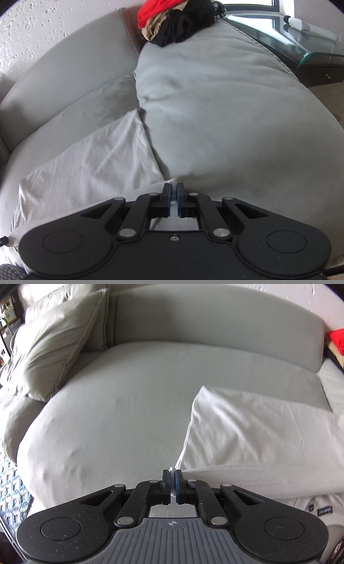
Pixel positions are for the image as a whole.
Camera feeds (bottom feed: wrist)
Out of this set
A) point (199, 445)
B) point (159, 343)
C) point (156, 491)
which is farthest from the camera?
point (159, 343)

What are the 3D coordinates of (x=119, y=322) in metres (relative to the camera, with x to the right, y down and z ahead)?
(-0.245, -0.519, 0.567)

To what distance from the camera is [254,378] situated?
0.425 m

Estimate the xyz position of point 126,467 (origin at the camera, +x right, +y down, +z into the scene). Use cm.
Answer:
(-7.7, 4.9, 25.2)

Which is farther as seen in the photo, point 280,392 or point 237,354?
point 237,354

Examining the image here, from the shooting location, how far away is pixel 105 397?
0.394 m

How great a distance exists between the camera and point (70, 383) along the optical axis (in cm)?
46.7

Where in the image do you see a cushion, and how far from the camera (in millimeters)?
[56, 348], 420 millimeters

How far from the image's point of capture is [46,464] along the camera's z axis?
0.857ft

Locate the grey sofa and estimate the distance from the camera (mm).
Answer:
(120, 404), 368 mm

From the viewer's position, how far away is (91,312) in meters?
0.425

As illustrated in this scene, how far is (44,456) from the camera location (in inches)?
10.84

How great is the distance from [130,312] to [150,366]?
34.0 centimetres

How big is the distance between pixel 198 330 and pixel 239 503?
0.612 meters

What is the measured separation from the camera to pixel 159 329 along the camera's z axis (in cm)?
53.9

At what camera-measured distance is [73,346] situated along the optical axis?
43.7 centimetres

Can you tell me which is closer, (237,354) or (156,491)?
(156,491)

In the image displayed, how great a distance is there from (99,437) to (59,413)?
0.205m

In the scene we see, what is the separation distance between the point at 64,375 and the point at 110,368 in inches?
6.86
